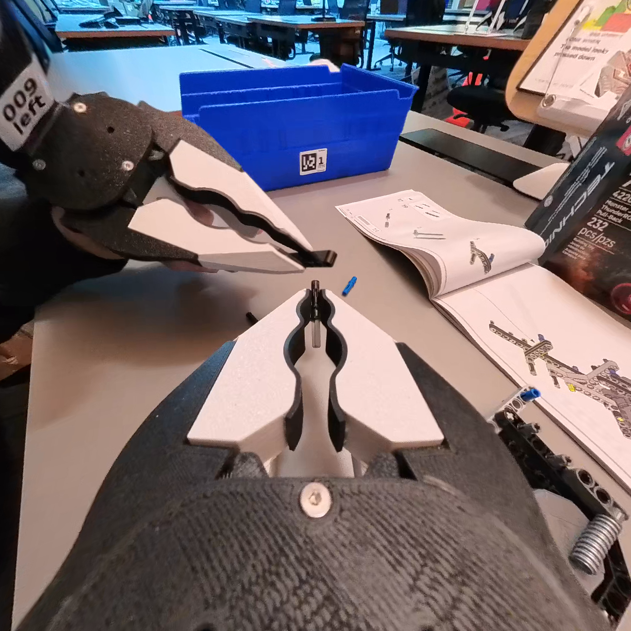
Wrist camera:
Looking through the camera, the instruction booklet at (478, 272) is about 23.4 centimeters away.
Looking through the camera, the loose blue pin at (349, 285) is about 24.7 centimeters away.
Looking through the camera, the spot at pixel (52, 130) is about 14.5 centimeters away.
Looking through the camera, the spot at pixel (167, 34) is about 194.4 centimeters away.
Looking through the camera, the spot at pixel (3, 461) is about 15.7 centimeters away.
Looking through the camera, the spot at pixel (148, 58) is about 100.5 centimeters away.
